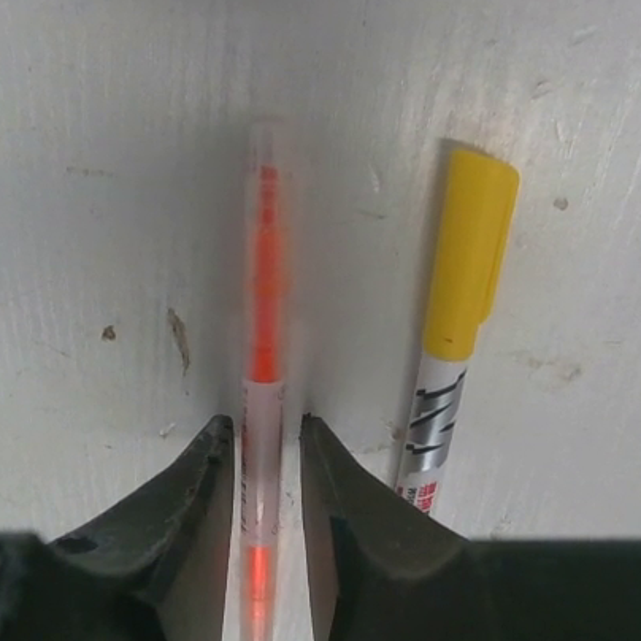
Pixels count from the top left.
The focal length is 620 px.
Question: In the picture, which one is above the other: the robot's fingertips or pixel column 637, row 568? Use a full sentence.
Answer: In the picture, the robot's fingertips are above pixel column 637, row 568.

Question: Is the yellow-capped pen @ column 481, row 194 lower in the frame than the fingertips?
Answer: No.

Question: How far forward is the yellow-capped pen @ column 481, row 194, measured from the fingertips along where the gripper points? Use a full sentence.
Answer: Projected onto the approach axis, the distance from the fingertips to the yellow-capped pen @ column 481, row 194 comes to 0.016 m.

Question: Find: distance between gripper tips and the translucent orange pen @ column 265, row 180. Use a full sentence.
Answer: The Euclidean distance from the gripper fingertips to the translucent orange pen @ column 265, row 180 is 0.059 m.

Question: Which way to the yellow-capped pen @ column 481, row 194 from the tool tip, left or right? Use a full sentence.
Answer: From the hand's current position, the yellow-capped pen @ column 481, row 194 is to the right.

